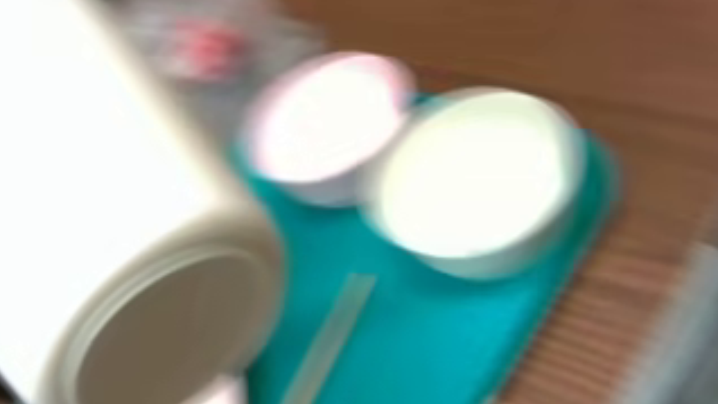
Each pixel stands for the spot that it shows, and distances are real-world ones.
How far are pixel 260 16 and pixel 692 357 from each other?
0.45 meters

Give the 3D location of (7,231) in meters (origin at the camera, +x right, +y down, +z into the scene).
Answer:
(-0.066, 0.006, 0.133)

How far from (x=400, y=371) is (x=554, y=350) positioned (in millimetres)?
86

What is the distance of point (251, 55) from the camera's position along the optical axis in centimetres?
61.9

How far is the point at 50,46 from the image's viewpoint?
0.15m

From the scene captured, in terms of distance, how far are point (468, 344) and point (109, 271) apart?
308 mm

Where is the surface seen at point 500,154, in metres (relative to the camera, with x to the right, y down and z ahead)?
(0.079, -0.026, 0.424)

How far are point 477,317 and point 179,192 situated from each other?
0.31 metres

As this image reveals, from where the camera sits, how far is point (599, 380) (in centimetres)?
37.3

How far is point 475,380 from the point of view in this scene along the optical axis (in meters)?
0.40

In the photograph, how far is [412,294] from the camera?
0.45m

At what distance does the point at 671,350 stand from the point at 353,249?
0.26 m

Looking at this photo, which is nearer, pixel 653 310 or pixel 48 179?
pixel 48 179

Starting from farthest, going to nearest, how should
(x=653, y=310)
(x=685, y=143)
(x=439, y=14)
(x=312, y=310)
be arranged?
(x=439, y=14) > (x=312, y=310) > (x=685, y=143) > (x=653, y=310)

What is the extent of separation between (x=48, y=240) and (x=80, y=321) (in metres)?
0.02

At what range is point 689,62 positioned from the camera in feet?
1.55

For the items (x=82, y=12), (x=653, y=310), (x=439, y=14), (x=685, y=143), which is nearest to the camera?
(x=82, y=12)

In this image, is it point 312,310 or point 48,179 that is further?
point 312,310

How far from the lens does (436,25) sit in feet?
1.98

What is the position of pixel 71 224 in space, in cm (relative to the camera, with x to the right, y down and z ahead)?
(-5.3, 0.4, 13.2)

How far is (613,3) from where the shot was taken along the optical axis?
0.53 meters

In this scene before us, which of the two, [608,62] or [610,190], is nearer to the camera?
[610,190]

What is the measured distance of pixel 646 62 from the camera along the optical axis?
488 millimetres
